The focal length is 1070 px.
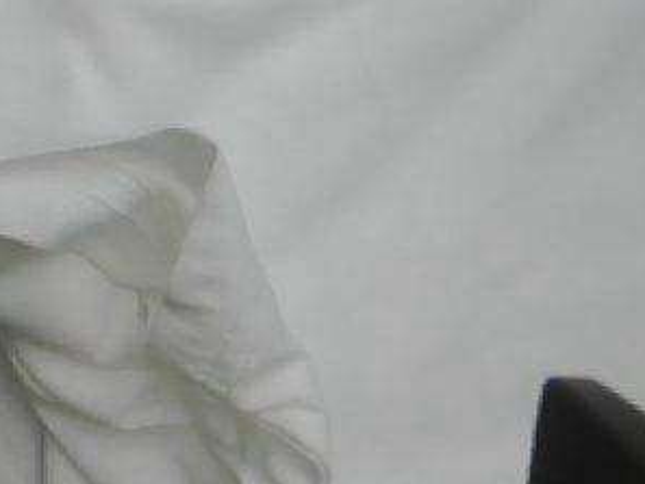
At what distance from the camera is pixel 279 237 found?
0.273m

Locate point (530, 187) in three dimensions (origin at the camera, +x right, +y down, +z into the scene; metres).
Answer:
(0.053, -0.014, 0.283)

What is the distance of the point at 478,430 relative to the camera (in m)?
0.287

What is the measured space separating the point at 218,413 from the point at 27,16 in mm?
111

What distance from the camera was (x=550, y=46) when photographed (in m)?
0.280

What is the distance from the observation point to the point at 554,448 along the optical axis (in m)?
0.118

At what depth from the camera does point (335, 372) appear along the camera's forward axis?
0.279m

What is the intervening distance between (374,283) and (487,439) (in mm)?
50

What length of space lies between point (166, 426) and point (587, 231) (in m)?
0.119

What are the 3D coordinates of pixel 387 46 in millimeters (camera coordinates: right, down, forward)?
(16, -49, 272)

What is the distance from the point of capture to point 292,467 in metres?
0.278

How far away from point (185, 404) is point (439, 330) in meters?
0.068

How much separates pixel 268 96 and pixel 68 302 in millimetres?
72

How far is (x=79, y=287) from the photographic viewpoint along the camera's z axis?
263 millimetres

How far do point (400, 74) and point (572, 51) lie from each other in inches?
1.74

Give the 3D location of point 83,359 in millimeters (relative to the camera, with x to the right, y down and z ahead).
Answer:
(-60, 30, 266)

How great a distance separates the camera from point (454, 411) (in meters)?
0.285

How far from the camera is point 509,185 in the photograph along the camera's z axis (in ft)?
0.924
